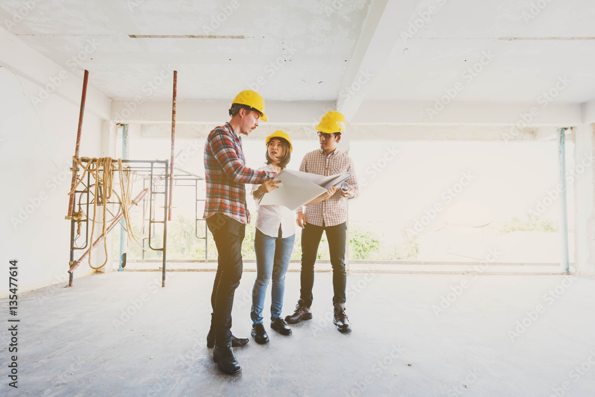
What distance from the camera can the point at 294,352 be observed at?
5.75 feet

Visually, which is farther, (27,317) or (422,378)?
(27,317)

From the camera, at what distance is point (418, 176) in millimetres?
9133

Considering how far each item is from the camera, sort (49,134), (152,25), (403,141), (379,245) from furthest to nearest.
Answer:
(379,245) > (403,141) > (49,134) > (152,25)

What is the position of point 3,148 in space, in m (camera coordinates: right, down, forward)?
(-3.08, -0.52, 2.88)

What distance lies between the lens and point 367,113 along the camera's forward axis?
4.63 m

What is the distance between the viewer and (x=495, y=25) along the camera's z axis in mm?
2764

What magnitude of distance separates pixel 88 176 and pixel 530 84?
6.26 metres

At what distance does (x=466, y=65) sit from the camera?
354 cm

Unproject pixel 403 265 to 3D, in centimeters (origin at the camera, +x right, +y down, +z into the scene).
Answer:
(224, 141, 580)

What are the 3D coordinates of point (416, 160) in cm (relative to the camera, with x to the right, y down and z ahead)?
(393, -125, 912)

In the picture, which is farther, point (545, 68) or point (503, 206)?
point (503, 206)

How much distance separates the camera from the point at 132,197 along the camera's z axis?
5.89 metres

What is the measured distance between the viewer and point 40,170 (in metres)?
3.34

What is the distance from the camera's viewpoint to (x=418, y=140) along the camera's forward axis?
5613mm

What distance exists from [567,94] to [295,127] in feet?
14.6

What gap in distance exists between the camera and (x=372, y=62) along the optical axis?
2.88 meters

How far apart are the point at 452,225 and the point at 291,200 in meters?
11.3

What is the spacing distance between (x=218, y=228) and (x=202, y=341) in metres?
0.95

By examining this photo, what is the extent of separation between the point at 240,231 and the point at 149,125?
5.38 m

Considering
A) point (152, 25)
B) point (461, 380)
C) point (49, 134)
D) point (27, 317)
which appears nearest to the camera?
point (461, 380)

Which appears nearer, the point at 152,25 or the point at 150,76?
the point at 152,25

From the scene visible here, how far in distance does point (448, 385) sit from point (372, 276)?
2.85 m
